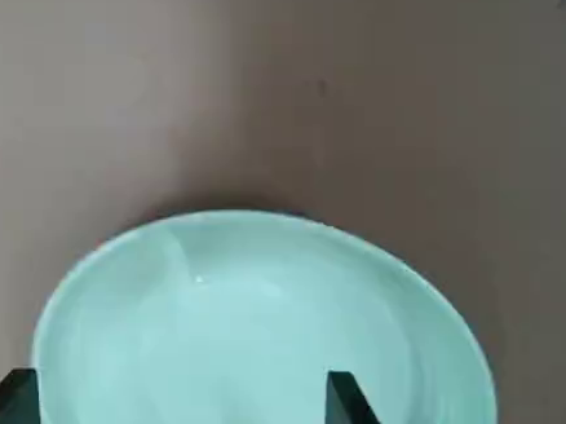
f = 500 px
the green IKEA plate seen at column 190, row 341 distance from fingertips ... 7.9 cm
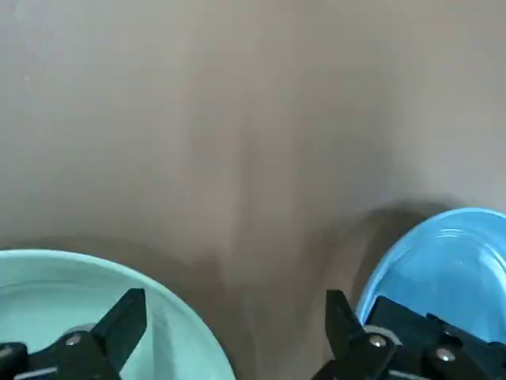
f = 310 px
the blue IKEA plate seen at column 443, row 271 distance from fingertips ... 15.8 cm
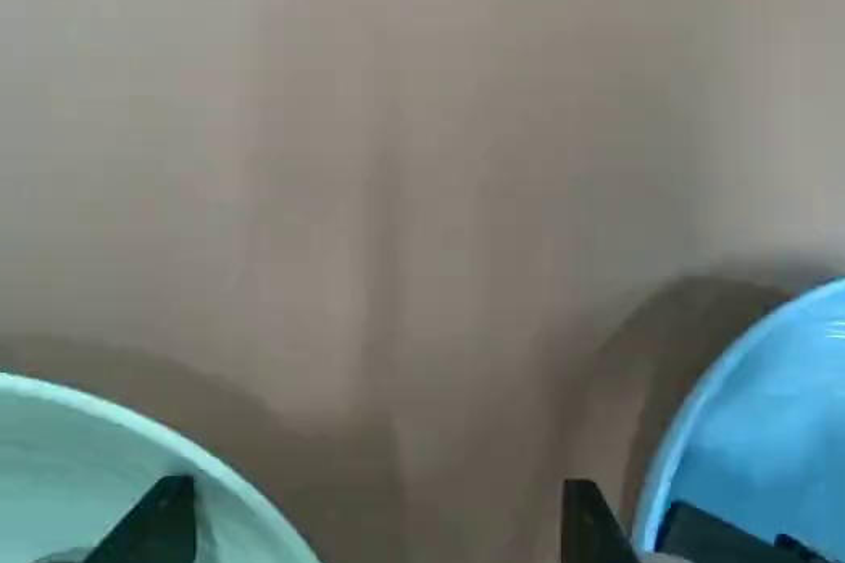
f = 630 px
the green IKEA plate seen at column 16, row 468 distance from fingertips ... 8.2 cm
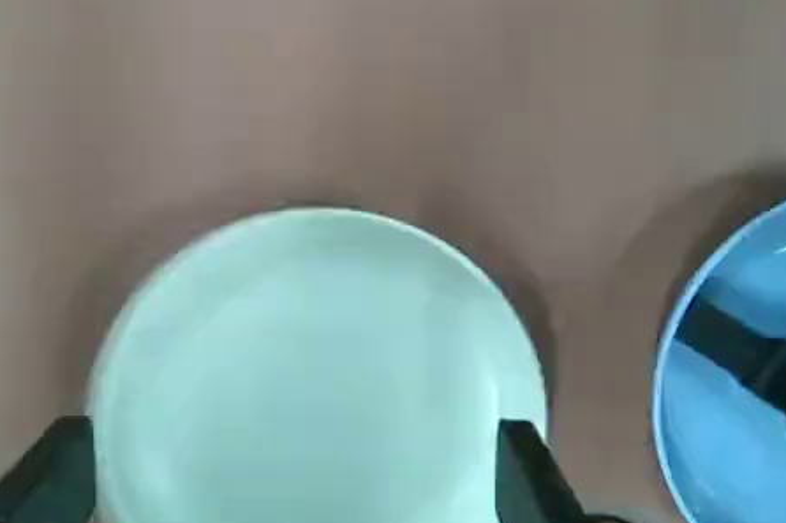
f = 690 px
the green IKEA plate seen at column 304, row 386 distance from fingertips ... 17.1 cm
